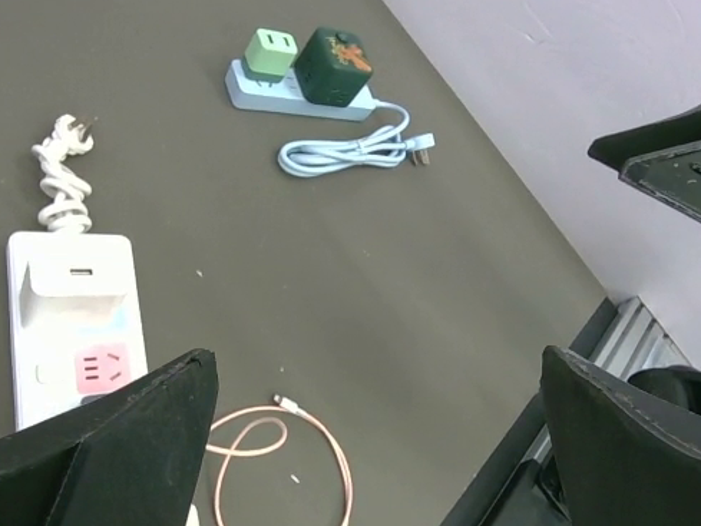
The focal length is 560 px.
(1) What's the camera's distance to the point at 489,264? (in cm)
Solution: Roughly 68.8 centimetres.
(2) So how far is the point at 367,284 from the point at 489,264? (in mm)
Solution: Looks like 196 millimetres.
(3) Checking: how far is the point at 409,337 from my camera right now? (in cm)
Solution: About 56.5 centimetres.
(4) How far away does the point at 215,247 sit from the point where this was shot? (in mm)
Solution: Depth: 499 millimetres.
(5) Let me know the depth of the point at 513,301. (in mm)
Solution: Depth: 678 millimetres.
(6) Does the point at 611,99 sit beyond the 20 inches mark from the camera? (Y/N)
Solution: Y.
